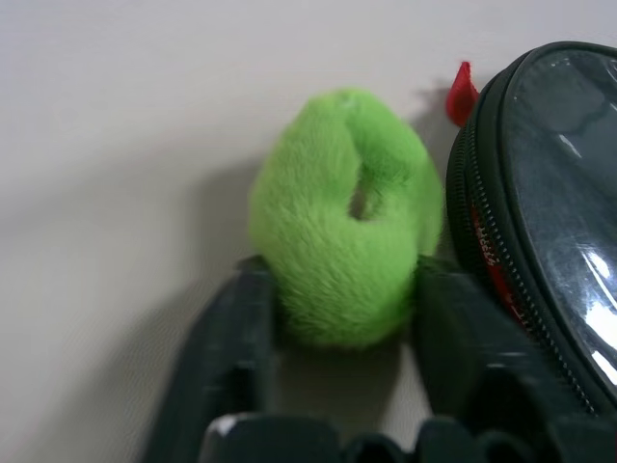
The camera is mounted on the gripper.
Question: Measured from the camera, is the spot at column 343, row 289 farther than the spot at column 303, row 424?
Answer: yep

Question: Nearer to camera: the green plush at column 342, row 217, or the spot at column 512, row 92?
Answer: the green plush at column 342, row 217

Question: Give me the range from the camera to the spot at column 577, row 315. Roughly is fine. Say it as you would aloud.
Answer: nine centimetres

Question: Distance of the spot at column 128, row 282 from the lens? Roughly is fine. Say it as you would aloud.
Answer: ten centimetres

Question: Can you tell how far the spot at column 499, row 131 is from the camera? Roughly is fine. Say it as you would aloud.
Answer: ten centimetres

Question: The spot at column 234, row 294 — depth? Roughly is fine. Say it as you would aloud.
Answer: seven centimetres

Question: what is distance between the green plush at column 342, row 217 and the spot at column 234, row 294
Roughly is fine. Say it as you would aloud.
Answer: three centimetres

